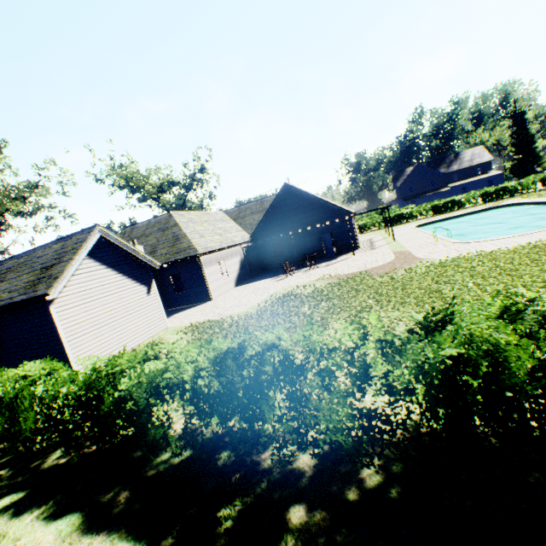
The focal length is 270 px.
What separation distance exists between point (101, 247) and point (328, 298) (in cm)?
1049

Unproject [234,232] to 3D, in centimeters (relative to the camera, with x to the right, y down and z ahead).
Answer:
(-390, -408, 2745)

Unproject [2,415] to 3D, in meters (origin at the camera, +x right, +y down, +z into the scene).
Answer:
(-6.03, 3.19, 6.10)

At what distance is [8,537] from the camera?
3951mm

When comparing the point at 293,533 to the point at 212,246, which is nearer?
the point at 293,533

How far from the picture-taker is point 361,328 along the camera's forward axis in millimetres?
4098

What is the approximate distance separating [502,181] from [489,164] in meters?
6.78

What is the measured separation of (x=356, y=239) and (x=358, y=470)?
23.3 meters

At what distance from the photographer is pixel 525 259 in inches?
397

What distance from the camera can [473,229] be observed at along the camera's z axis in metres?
31.6

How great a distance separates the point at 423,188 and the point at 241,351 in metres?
79.7

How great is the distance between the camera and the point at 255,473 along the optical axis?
4043mm

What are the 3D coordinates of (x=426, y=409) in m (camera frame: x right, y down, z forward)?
(2.05, 1.81, 3.64)

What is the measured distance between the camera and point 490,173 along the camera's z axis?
62625 millimetres

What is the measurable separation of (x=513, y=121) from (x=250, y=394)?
77.1 meters

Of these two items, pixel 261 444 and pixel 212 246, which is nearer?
pixel 261 444

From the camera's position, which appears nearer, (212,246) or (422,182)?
(212,246)

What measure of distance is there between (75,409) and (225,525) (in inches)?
154

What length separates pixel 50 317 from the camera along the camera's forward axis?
33.1ft

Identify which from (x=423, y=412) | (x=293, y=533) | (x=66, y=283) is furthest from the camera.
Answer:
(x=66, y=283)

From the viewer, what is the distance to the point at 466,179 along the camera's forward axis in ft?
214

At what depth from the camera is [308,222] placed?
86.3ft

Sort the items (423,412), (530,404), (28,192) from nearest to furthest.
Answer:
1. (530,404)
2. (423,412)
3. (28,192)
